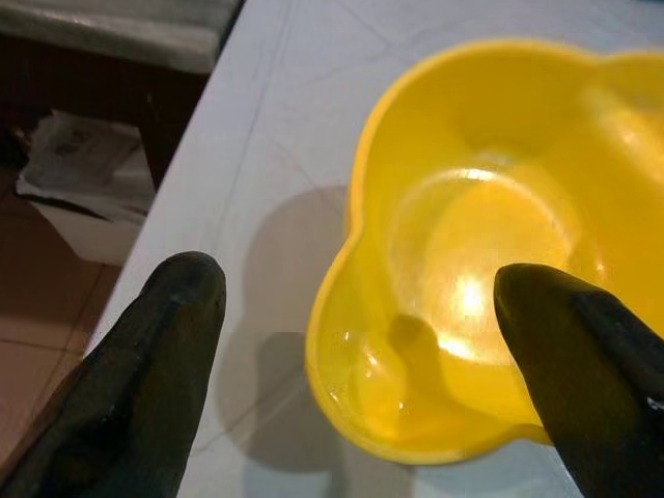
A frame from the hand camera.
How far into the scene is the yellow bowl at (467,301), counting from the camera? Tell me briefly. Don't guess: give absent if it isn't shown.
6.1 in.
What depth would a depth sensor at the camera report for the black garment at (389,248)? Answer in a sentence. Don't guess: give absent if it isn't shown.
absent
